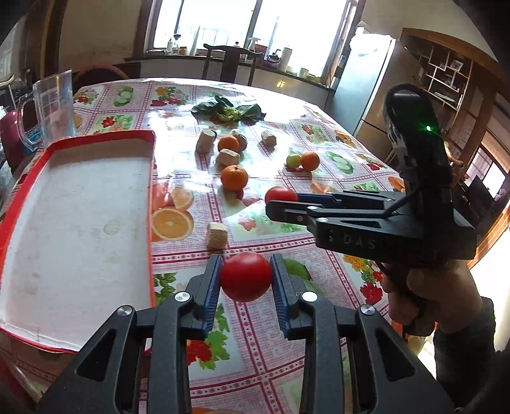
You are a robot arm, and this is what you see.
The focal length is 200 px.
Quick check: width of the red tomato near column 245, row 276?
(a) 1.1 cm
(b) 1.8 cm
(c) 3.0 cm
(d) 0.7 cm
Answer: (c) 3.0 cm
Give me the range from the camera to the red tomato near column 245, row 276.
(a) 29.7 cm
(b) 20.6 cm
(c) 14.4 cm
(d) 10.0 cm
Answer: (d) 10.0 cm
